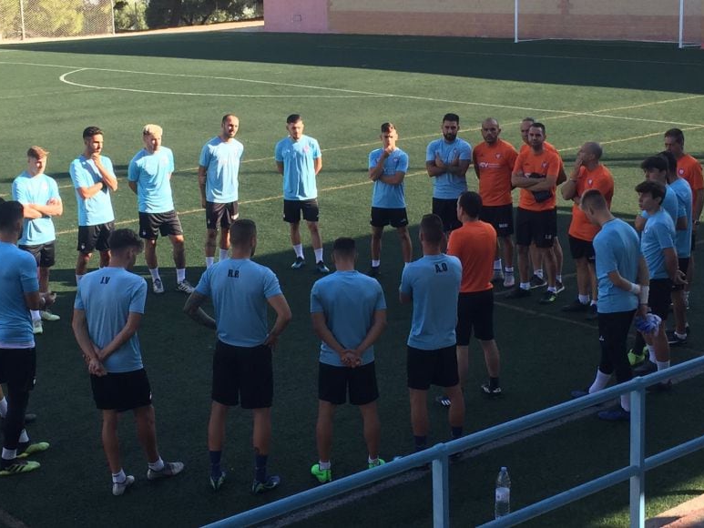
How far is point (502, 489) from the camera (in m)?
6.47
